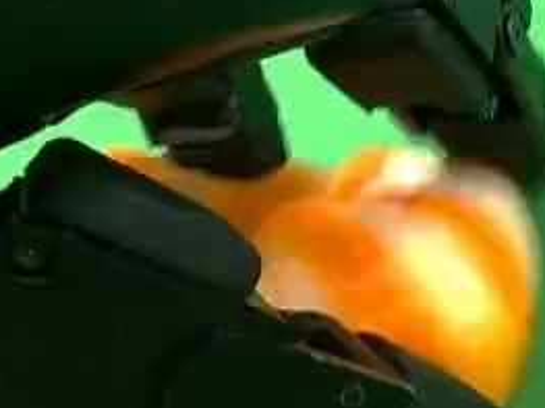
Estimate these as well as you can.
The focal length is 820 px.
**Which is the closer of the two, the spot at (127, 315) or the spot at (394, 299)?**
The spot at (127, 315)

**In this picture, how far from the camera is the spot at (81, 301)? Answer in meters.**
Roughly 0.084 metres

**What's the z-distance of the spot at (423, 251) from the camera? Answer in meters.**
Roughly 0.131 metres

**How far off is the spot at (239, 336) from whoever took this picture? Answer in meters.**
Roughly 0.088 metres

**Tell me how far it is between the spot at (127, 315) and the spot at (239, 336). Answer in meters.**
Roughly 0.012 metres

